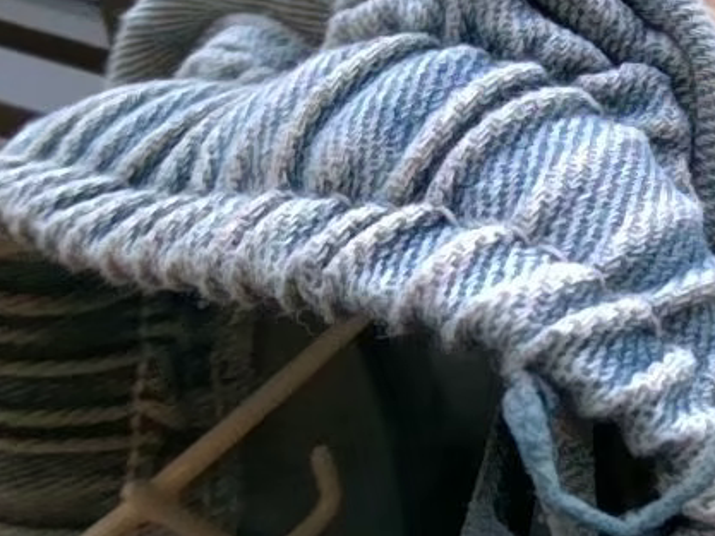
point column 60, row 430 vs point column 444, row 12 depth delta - 4.5 cm
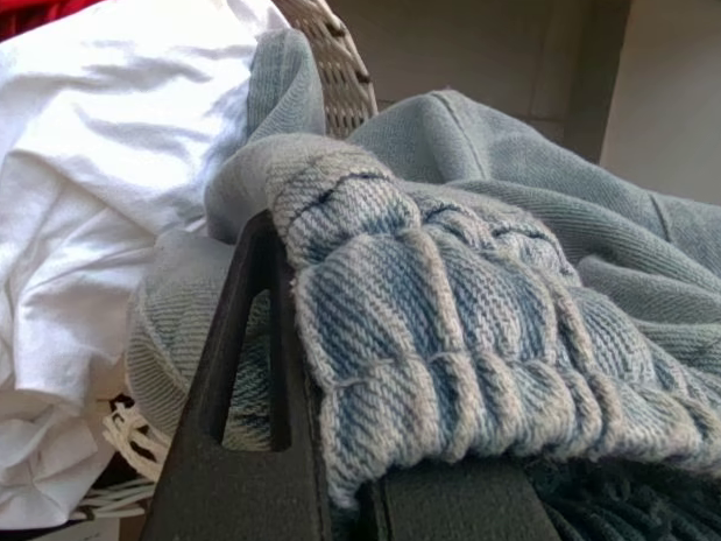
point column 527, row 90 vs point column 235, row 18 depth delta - 101.4 cm
